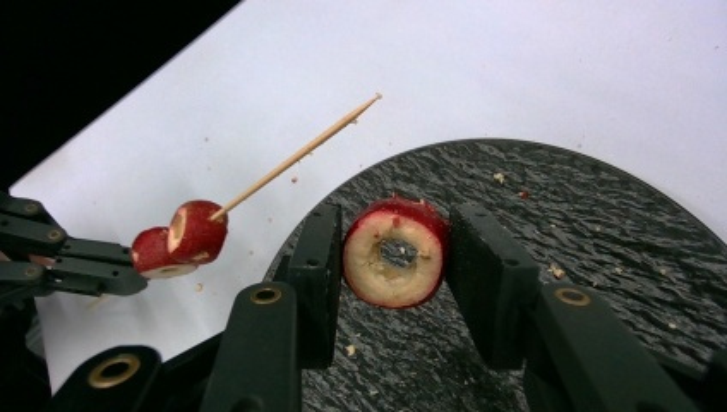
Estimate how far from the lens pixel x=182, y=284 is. about 24.5 cm
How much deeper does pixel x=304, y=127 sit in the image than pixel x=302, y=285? about 20.9 cm
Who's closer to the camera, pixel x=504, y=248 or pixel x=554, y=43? pixel x=504, y=248
